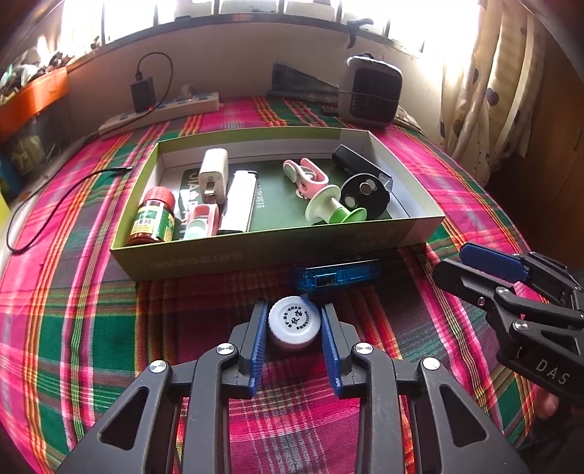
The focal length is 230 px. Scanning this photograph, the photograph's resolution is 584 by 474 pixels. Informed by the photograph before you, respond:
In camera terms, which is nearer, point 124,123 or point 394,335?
point 394,335

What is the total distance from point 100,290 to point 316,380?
0.16 m

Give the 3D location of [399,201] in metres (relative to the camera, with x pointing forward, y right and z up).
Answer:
(0.207, 0.109, 0.047)

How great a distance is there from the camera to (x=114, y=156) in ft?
0.78

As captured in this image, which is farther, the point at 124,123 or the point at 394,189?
the point at 124,123

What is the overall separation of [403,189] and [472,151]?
0.47 metres

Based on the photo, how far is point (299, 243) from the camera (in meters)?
0.13

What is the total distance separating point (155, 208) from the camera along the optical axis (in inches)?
5.03

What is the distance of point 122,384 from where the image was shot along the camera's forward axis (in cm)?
8.5

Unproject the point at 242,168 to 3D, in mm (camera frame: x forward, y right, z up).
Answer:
(215, -50, 81)

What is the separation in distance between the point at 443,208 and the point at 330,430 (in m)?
0.25

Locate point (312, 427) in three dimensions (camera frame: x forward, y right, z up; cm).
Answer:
(8.8, 1.1, -9.2)

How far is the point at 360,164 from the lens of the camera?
0.20m

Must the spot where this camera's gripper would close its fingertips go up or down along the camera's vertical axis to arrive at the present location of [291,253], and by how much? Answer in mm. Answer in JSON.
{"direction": "up", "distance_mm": 31}

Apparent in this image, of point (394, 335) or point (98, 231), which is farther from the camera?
point (98, 231)

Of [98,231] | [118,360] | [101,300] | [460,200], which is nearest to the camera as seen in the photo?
[118,360]

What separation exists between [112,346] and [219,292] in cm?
8.3

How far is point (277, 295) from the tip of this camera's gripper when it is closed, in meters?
0.01

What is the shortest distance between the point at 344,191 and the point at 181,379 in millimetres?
167

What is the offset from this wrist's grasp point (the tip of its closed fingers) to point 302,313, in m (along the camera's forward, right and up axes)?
(-0.021, 0.005, 0.002)

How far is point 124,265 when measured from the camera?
11.0 centimetres

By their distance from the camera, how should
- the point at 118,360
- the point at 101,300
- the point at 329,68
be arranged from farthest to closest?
the point at 329,68 > the point at 101,300 > the point at 118,360

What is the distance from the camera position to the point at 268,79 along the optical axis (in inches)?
15.90

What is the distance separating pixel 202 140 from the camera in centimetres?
19.9

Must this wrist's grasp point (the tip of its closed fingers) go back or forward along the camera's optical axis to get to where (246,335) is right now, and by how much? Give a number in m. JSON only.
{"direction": "back", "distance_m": 0.044}

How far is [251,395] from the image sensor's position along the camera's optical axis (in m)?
0.07

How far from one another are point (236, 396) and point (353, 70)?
41.9 cm
